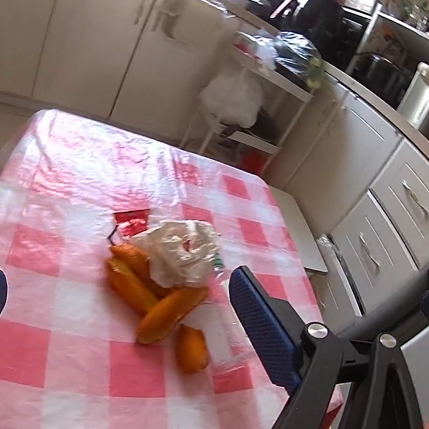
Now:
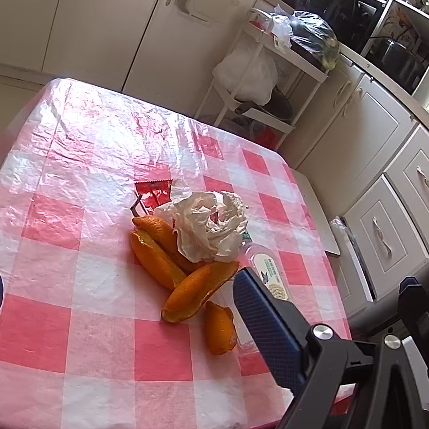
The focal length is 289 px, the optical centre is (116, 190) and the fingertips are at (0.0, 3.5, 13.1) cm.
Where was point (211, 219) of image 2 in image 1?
[183, 247]
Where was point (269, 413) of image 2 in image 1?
[244, 428]
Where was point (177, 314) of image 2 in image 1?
[150, 336]
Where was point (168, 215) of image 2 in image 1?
[142, 244]
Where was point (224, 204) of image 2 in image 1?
[196, 233]
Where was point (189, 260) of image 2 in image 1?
[161, 286]
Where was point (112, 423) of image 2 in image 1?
out of view
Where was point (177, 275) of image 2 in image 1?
[150, 300]
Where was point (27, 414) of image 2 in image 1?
[9, 423]
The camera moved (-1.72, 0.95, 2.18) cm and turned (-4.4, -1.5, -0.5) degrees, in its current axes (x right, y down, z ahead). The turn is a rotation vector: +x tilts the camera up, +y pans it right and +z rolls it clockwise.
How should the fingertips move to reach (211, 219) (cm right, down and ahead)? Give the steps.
Same point in image 1: (183, 247)
Lens distortion: too large to triangulate
Depth ≈ 27.5 cm
Right of the camera ≈ 9.5 cm
Down from the camera ≈ 2.9 cm
From the fingertips = (right, down, depth) − fingertips = (9.5, 2.9, 27.5) − (0.0, 3.5, 13.1) = (9.5, -0.6, 14.4) cm
Would closing now pinch that exact spot? no
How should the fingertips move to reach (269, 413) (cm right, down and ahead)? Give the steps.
Same point in image 1: (244, 428)
Lens distortion: too large to triangulate
Depth ≈ 19.0 cm
Right of the camera ≈ 15.2 cm
Down from the camera ≈ 22.1 cm
From the fingertips = (right, down, depth) − fingertips = (15.2, 22.1, 19.0) − (0.0, 3.5, 13.1) = (15.2, 18.6, 5.9) cm
Would closing now pinch that exact spot? no
